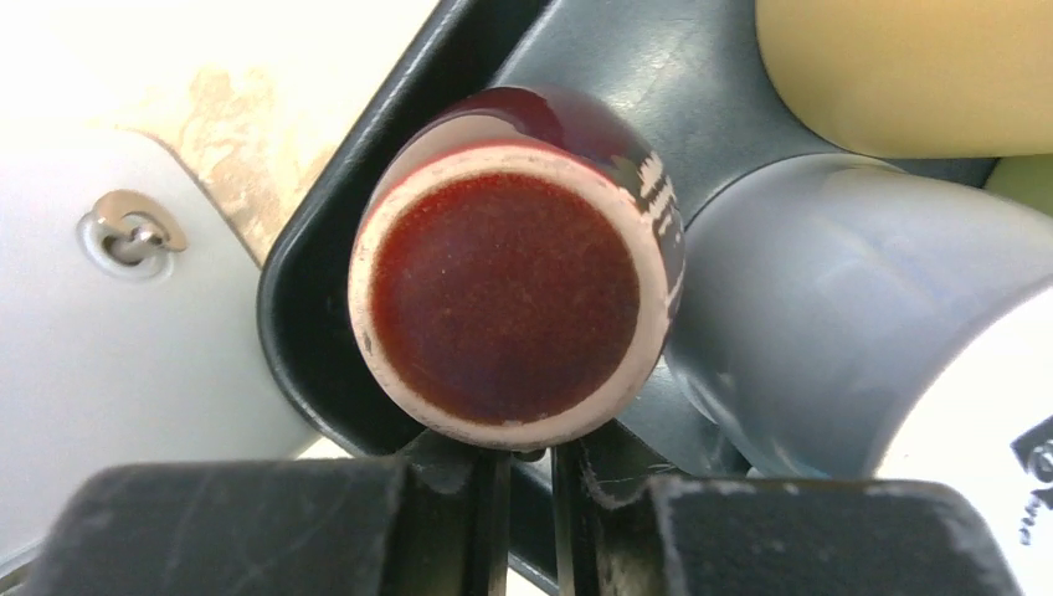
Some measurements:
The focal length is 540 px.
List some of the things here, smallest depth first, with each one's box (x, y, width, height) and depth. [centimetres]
1. gray mug: [666, 154, 387, 324], 8.8 cm
2. yellow mug: [756, 0, 297, 158], 10.1 cm
3. gray metal panel: [0, 130, 314, 445], 10.7 cm
4. black plastic tray: [258, 0, 735, 594], 14.1 cm

